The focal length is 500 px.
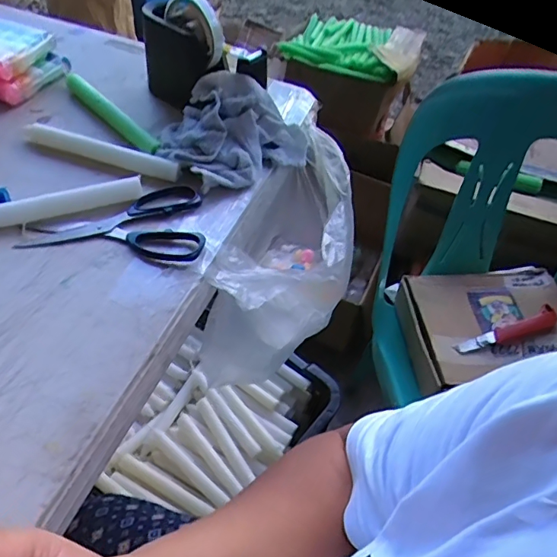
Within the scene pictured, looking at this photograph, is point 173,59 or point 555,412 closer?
point 555,412

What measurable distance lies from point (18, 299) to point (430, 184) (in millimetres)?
902

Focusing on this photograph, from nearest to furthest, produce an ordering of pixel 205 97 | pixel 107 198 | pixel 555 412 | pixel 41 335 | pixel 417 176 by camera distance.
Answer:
pixel 555 412
pixel 41 335
pixel 107 198
pixel 205 97
pixel 417 176

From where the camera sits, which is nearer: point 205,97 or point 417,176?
point 205,97

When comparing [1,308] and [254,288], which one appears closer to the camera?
[1,308]

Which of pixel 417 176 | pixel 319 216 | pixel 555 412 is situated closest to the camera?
pixel 555 412

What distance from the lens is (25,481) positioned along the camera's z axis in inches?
13.65

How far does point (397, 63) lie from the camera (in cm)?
137.6

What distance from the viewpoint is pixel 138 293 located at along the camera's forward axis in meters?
0.46

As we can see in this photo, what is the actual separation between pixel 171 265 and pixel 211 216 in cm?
7.6

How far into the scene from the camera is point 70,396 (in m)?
0.39

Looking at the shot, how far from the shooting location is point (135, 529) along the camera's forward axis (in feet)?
1.65

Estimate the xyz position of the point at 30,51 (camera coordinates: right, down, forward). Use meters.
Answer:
(-0.312, -0.286, 0.628)

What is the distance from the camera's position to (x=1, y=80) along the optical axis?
60.5 centimetres

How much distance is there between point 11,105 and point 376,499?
24.52 inches

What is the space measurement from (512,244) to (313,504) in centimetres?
92.8

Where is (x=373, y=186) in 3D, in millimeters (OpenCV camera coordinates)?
(234, -227, 1222)

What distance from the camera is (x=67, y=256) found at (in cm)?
47.4

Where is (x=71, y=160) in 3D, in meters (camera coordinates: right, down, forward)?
(-0.238, -0.136, 0.571)

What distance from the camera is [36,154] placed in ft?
1.89

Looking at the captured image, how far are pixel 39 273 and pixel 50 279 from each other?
0.053 ft

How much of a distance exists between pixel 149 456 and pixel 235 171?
56.1cm

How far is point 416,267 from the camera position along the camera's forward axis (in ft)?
4.40
